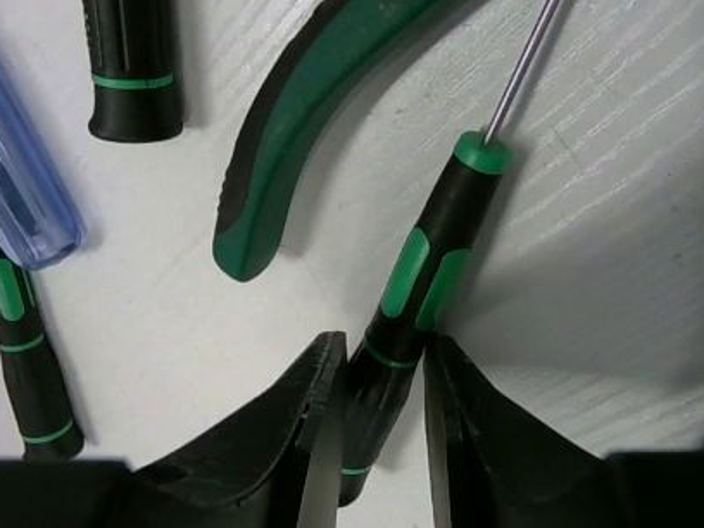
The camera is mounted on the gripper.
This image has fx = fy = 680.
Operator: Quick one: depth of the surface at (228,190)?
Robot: It's roughly 14.2 cm from the lens.
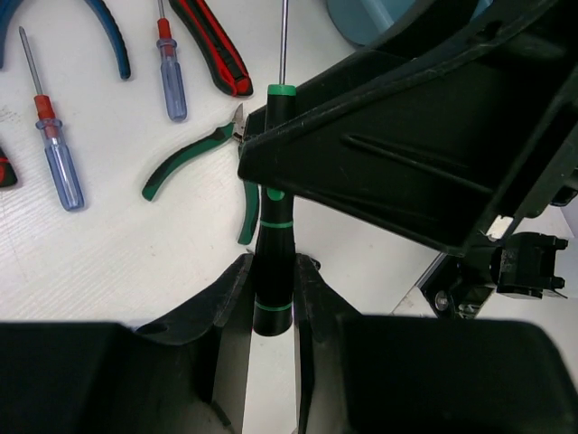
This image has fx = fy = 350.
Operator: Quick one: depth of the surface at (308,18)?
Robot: It's roughly 45.1 cm from the lens.
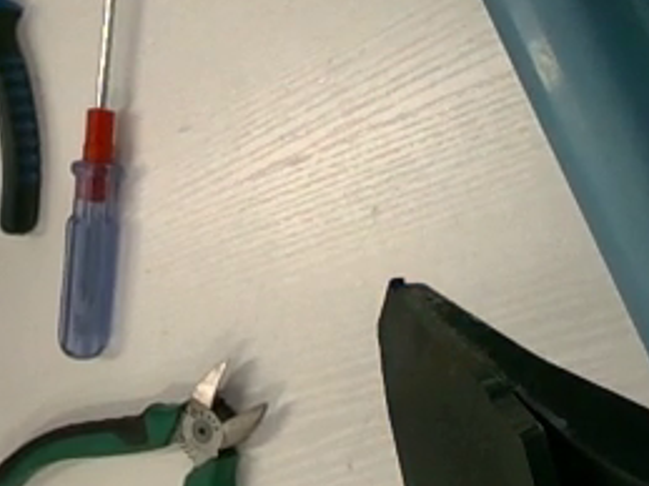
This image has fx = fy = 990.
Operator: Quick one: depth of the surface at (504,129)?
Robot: It's roughly 32.7 cm from the lens.
